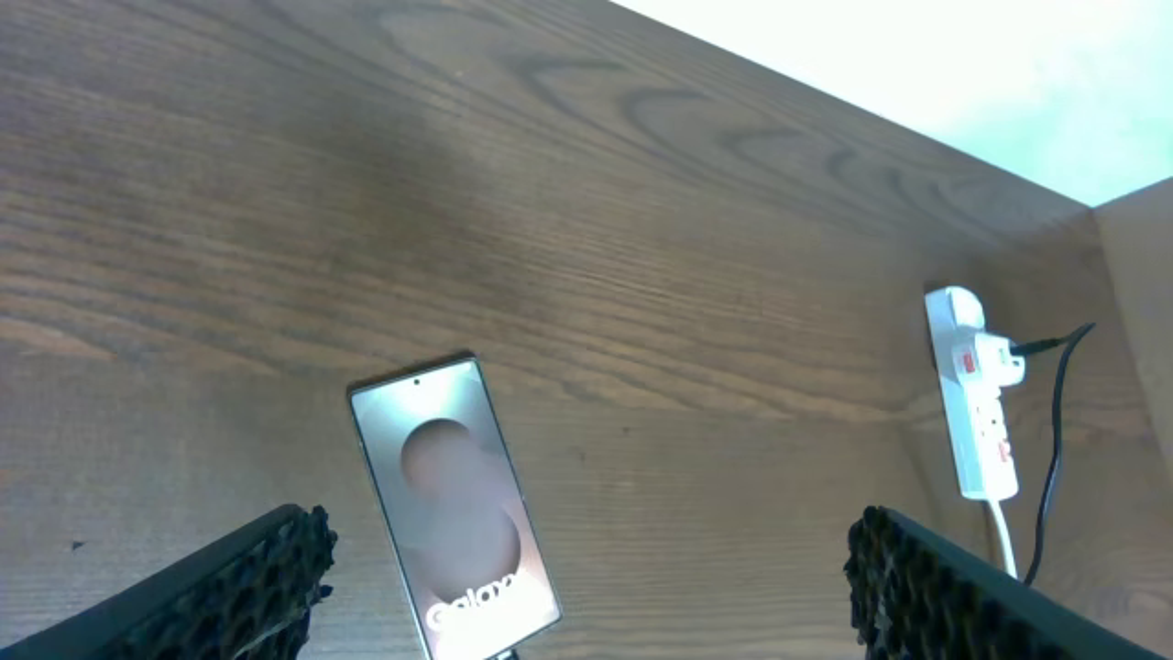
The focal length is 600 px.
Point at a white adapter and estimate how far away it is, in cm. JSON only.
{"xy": [979, 367], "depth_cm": 53.8}
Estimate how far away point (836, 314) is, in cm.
54.1
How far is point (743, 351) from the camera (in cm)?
47.7
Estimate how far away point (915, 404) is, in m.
0.561
